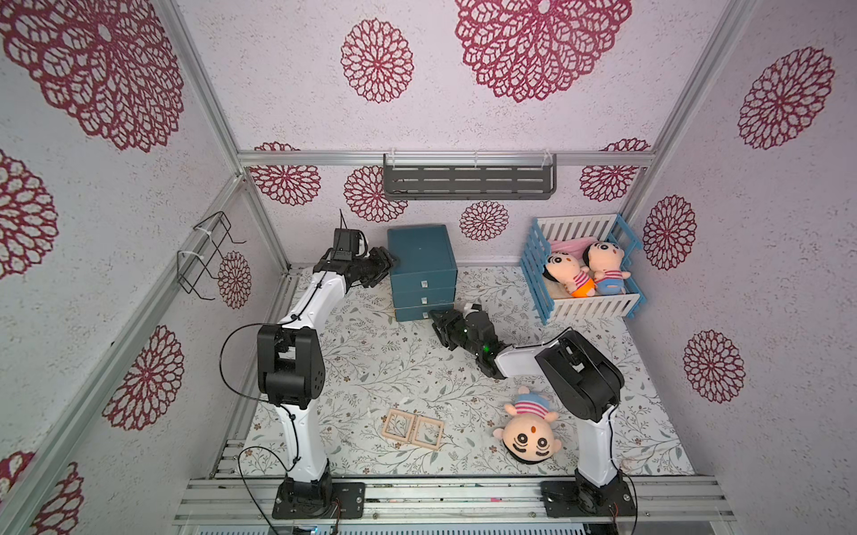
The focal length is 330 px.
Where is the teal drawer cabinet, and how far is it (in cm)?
(425, 277), 93.9 cm
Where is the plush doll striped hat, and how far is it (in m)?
(527, 435), 0.763 m
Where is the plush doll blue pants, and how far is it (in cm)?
(604, 259), 103.9 cm
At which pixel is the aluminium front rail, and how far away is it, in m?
(459, 500), 0.768 m
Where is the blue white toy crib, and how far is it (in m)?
(613, 228), 1.140 m
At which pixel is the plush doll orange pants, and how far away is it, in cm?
(586, 289), 103.6 cm
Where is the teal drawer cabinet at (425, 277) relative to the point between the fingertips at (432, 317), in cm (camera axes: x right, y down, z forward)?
-2.1, -11.5, -2.8
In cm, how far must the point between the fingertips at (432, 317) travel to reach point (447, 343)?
10.1
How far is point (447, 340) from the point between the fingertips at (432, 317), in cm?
10.2
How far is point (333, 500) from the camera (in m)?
0.751
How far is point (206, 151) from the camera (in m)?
0.845
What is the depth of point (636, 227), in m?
1.078
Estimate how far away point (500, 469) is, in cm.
80.2
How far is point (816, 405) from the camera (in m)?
0.581
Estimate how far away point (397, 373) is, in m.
0.964
